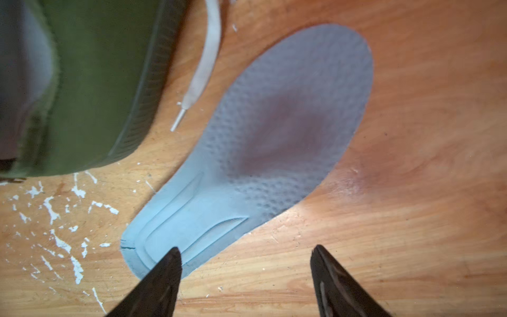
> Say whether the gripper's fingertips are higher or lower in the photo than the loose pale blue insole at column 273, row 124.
In the photo, the gripper's fingertips appear lower than the loose pale blue insole at column 273, row 124.
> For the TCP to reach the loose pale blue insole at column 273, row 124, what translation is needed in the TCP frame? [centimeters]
2 centimeters to the right, 5 centimeters up and 5 centimeters forward, gripper frame.
